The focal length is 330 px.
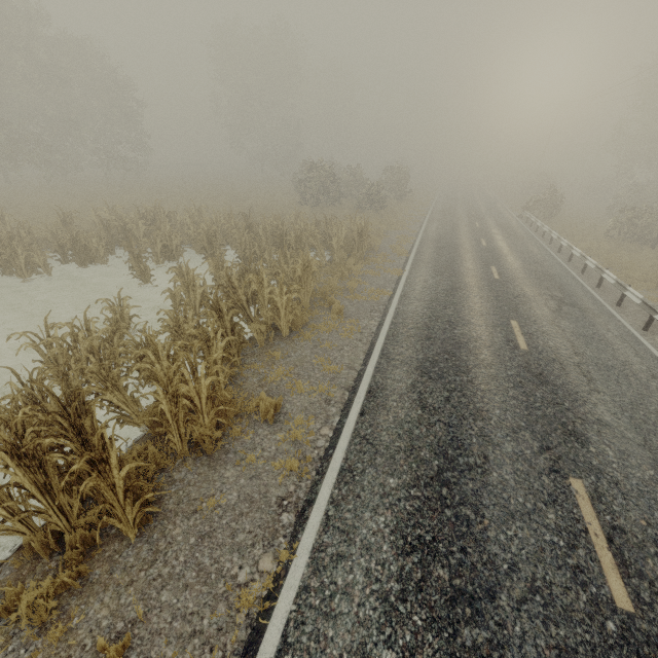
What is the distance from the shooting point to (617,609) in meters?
3.67

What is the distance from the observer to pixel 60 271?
13.6 metres

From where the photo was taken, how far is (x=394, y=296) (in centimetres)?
1162

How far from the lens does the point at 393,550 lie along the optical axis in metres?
4.14

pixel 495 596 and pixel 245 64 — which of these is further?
pixel 245 64

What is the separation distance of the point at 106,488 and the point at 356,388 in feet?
15.2

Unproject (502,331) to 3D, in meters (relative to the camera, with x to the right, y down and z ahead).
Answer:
(4.95, 0.07, 9.41)

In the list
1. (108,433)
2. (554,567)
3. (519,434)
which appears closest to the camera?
(554,567)

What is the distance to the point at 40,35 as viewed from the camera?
26.0 metres

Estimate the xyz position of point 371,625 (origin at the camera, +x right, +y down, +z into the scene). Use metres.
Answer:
(0.45, 3.14, 3.48)

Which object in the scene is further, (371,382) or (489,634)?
(371,382)

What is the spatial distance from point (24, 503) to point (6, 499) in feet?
1.46

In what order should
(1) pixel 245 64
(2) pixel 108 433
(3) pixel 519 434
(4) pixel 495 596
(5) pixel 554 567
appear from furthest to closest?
1. (1) pixel 245 64
2. (2) pixel 108 433
3. (3) pixel 519 434
4. (5) pixel 554 567
5. (4) pixel 495 596

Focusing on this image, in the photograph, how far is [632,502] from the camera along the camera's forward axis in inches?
191

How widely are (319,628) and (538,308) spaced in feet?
36.2

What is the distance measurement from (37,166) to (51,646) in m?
33.0

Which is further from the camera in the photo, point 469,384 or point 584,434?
point 469,384

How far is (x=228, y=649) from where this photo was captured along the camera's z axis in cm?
340

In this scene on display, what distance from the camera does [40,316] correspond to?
10.9m

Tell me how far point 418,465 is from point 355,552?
1728 millimetres

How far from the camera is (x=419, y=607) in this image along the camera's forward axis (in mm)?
3631
